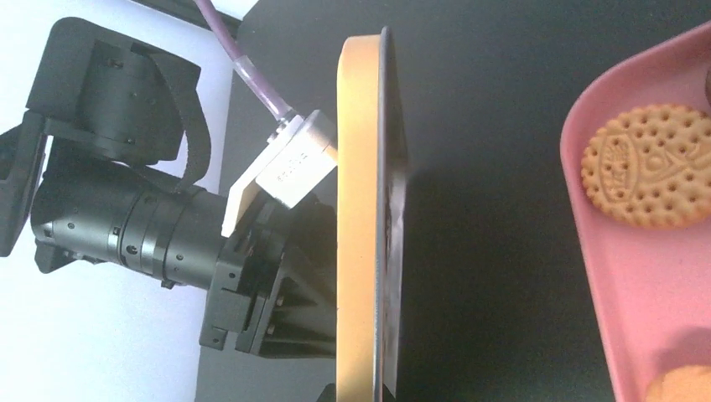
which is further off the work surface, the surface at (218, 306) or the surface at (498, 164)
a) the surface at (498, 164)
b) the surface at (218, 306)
b)
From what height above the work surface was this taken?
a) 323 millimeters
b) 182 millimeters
b)
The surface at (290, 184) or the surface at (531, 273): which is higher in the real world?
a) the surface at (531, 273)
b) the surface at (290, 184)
b)
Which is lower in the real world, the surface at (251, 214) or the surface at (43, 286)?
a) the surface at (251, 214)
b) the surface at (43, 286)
a)
